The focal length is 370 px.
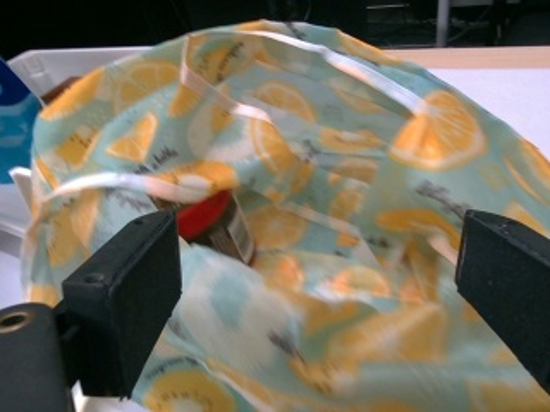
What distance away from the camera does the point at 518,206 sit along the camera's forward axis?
13.5 cm

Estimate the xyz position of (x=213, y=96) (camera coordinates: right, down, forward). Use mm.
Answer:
(-30, -55, 187)

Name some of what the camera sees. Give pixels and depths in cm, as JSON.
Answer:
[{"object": "bag", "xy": [308, 172], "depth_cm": 26.0}]

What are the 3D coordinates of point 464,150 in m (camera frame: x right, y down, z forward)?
(0.073, -0.022, 0.141)

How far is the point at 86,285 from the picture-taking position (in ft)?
0.207

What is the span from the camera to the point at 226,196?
0.202m

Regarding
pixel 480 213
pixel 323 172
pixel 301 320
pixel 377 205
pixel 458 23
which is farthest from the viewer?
pixel 458 23

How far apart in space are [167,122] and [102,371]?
0.444 ft

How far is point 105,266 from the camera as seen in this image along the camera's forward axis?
69 millimetres

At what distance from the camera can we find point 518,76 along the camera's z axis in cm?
33.5

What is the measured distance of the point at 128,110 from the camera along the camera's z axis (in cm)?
19.5

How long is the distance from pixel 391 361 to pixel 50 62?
1.726 feet

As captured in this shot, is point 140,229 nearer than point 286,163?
Yes

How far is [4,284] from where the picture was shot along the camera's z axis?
11.77 inches

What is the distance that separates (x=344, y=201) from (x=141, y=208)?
13.6 cm

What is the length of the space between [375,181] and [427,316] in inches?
2.14

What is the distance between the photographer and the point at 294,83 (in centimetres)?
21.6

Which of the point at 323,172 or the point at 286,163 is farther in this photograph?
the point at 323,172
